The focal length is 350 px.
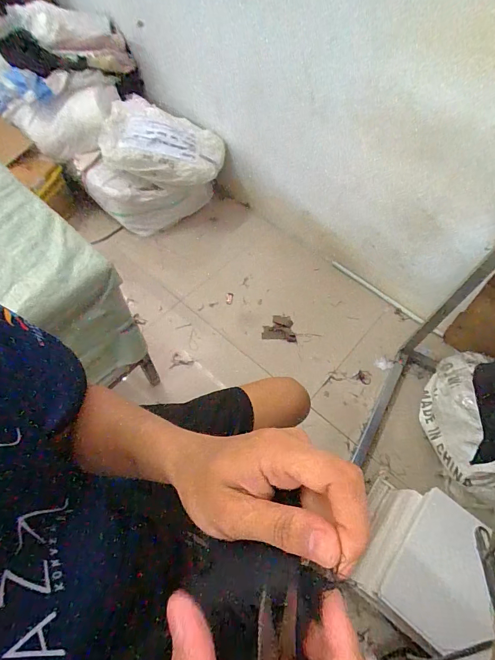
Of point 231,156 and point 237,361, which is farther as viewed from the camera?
point 231,156

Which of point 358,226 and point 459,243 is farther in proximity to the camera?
point 358,226

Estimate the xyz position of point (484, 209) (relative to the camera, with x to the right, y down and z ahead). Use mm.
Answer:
(636, -324, 949)

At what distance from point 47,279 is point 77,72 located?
0.794 metres

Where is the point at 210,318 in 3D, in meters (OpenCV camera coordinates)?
(-0.131, -0.042, 1.254)

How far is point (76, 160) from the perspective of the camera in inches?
45.44

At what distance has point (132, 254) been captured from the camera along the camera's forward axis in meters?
1.309

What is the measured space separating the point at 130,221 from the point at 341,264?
0.824 metres

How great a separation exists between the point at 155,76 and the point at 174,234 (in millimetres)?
520

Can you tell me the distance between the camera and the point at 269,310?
1.304 m

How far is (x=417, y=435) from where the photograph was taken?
43.29 inches

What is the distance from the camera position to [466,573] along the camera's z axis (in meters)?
0.687

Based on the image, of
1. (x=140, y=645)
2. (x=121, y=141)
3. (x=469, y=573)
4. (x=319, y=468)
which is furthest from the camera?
(x=121, y=141)

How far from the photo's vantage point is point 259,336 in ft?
4.070

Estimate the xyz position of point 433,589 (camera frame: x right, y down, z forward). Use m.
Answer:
(0.375, 0.525, 0.713)

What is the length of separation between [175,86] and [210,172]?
0.309 m

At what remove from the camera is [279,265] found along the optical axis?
1.431 metres

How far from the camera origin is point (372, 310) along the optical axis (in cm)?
132.3

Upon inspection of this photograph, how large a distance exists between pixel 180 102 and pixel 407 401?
1.299 meters

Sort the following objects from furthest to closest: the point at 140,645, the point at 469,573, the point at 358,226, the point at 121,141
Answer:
the point at 358,226
the point at 121,141
the point at 469,573
the point at 140,645

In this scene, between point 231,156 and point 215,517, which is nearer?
point 215,517

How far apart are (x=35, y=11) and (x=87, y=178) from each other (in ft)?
1.392

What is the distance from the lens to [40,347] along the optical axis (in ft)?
1.064
